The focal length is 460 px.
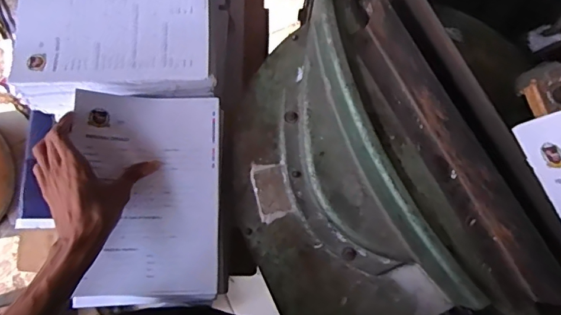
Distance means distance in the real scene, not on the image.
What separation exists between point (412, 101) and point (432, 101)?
1.69 inches

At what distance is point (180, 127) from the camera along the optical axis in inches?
23.43

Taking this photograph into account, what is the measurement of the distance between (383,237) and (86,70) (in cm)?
42.5

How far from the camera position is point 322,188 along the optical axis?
0.577 metres

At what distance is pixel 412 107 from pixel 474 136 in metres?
0.094

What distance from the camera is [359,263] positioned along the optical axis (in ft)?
1.879

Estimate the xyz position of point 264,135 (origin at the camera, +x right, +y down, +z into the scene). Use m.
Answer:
(-0.022, -0.030, 0.610)

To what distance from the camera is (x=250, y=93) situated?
24.05 inches

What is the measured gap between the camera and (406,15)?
18.94 inches

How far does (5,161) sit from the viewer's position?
136.3 cm

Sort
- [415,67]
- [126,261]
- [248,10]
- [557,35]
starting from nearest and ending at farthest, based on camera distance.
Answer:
[415,67], [126,261], [557,35], [248,10]

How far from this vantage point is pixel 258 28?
0.888 m

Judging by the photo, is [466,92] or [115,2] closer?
[466,92]

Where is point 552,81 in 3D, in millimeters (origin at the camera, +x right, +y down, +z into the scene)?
(279, -78, 479)

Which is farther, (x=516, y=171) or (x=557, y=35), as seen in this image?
(x=557, y=35)

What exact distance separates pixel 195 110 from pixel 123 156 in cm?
10.8

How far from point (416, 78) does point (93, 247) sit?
397 mm

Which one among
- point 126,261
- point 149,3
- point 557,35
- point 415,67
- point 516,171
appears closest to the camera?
point 516,171

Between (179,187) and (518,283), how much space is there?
40.6 cm

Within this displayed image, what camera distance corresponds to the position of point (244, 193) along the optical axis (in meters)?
0.598

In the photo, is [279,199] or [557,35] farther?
[557,35]

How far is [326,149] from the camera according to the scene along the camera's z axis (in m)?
0.579

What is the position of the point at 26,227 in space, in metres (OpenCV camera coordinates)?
(-0.430, 0.119, 0.771)
